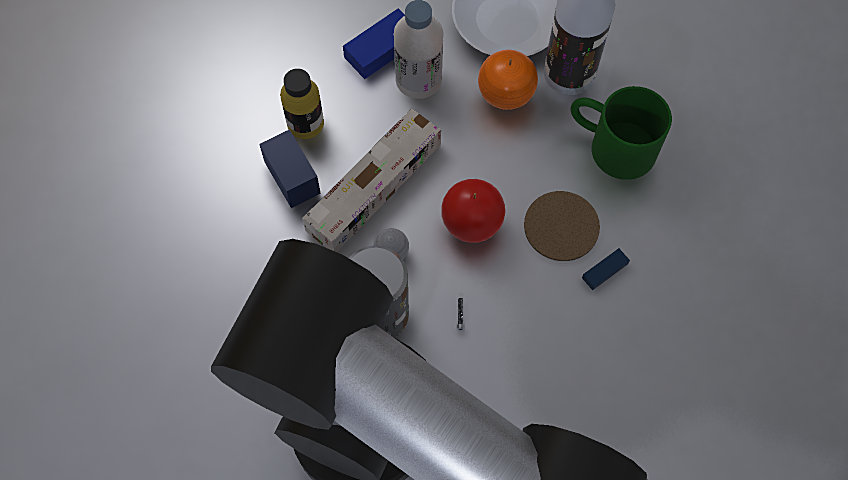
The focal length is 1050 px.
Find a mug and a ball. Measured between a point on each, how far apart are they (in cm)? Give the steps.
Mug: pixel (630, 124), depth ≈ 125.9 cm
Ball: pixel (393, 241), depth ≈ 115.9 cm
Gap across the image ≈ 31.3 cm
Depth gap = 125.9 - 115.9 = 10.0 cm
Total distance = √(gap across the image² + depth gap²) = √(31.3² + 10.0²) = 32.9 cm
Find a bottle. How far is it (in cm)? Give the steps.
Location: (301, 104)
Edge pixels: (283, 107), (320, 100)
Size in pixels = √((320 - 283)² + (107 - 100)²) = 38 px
True size ≈ 4.3 cm
Distance = focal length × true size / size in pixels = 1050 × 4.3 / 38 = 118.8 cm
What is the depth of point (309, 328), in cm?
81.0
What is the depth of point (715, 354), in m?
1.150
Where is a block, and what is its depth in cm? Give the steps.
Location: (290, 168)
Edge pixels: (272, 137), (308, 199)
Size in pixels = √((308 - 272)² + (199 - 137)²) = 72 px
True size ≈ 8.2 cm
Distance = focal length × true size / size in pixels = 1050 × 8.2 / 72 = 119.6 cm
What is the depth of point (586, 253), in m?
1.195
